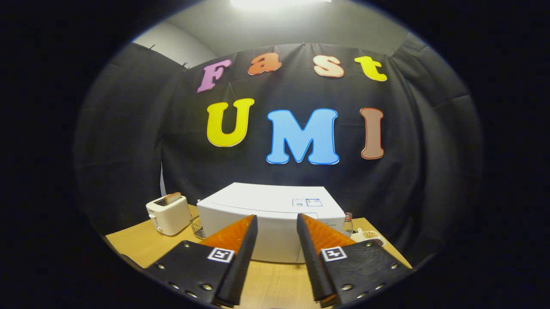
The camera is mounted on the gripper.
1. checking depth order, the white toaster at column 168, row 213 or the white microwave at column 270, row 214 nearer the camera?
the white microwave
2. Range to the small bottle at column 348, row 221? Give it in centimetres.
32.4cm
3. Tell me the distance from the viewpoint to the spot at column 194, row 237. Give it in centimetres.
43.8cm
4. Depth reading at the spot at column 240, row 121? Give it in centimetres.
73.3cm
